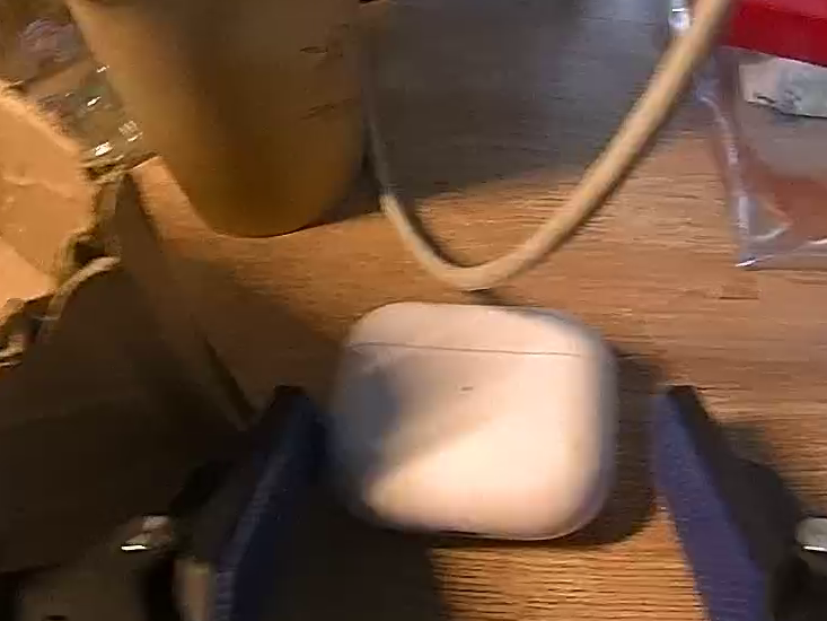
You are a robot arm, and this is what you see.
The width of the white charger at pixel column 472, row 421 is 0.049 meters.
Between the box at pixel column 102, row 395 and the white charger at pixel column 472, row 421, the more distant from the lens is the white charger.
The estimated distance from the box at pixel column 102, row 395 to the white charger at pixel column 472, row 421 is 0.060 meters.
